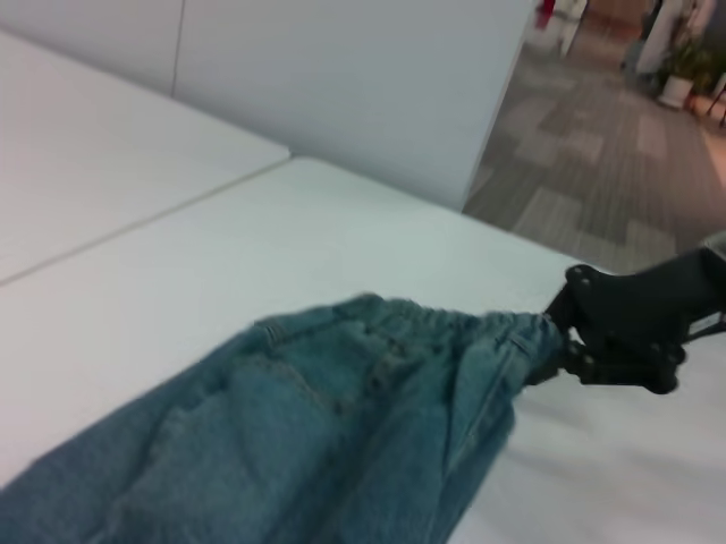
Operator: Need the closer of the point at (59, 179) and the point at (598, 139) to the camera.
Robot: point at (59, 179)
Operator: Is the point at (684, 383) in excess of 400 mm from the lens?
Robot: Yes
Operator: Camera-to-point at (647, 122) range in millimetres?
Robot: 5113
Operator: Could you estimate how far the point at (459, 154) is from the camera in millimetres?
Robot: 766
Operator: is the point at (302, 263) more distant from the lens than the point at (622, 376)
Robot: Yes
